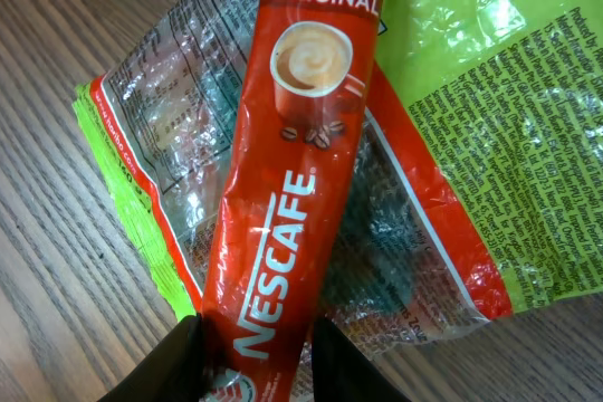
what correction lines the end effector up with the cup? horizontal and vertical
A rough figure will do. Answer in a sentence.
Answer: Go 1 cm right and 6 cm up.
How far back from the lens is the cup? A rough figure will do. Answer in a sentence.
Answer: I'd say 8 cm.
